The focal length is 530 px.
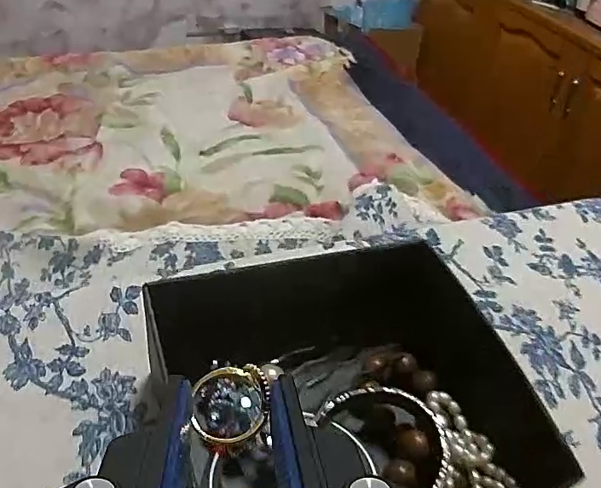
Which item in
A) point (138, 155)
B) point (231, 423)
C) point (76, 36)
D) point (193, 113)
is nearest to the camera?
point (231, 423)

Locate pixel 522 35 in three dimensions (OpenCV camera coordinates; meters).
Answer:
(0.697, -0.637, 1.425)

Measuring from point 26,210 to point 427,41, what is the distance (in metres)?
1.572

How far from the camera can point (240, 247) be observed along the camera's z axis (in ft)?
2.217

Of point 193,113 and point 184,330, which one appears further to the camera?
point 193,113

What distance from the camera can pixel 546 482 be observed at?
0.166m

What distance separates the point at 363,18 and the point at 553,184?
85.7 cm

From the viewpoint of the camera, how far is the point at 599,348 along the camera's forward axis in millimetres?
279

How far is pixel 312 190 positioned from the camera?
0.846 meters

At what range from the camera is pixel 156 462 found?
8.5 centimetres

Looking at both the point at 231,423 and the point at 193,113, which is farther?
the point at 193,113

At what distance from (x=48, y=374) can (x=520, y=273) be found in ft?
0.923

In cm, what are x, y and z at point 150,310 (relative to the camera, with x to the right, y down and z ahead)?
(-5.4, 2.4, 18.2)

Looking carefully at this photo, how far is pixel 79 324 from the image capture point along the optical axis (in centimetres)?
23.8

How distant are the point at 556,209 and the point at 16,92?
3.526 ft

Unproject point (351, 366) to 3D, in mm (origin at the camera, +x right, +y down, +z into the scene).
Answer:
(25, 57, 240)

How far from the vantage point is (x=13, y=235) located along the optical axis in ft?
1.816

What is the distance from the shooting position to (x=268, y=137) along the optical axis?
0.967 m

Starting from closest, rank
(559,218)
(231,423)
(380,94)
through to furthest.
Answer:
(231,423), (559,218), (380,94)

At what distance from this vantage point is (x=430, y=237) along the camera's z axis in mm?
331

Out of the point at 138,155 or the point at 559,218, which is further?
the point at 138,155

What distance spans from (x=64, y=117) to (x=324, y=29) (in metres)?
1.444

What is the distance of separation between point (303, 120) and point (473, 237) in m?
0.743
